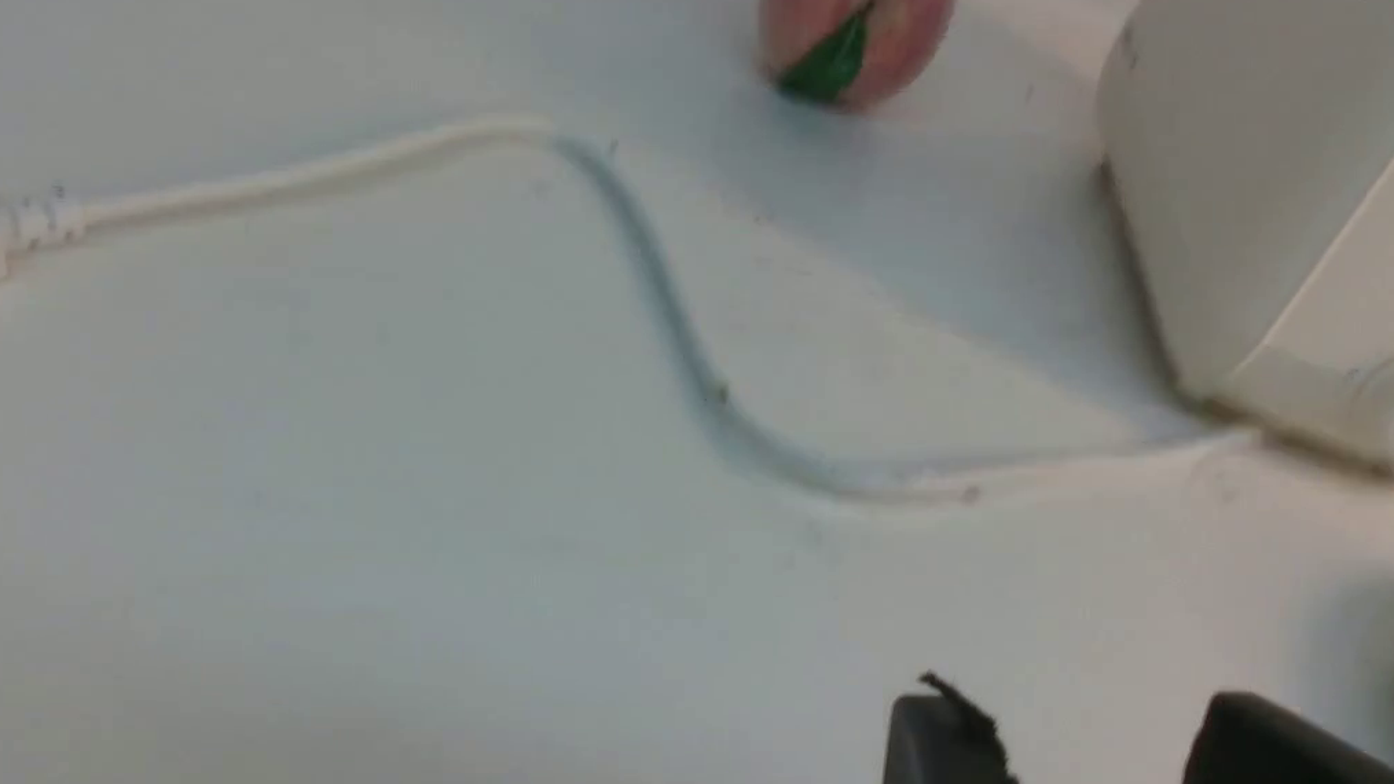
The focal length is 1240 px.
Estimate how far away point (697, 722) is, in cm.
26.9
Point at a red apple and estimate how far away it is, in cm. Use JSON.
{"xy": [855, 11], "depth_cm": 47.8}
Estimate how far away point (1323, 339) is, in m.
0.38
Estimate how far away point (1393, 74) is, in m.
0.35
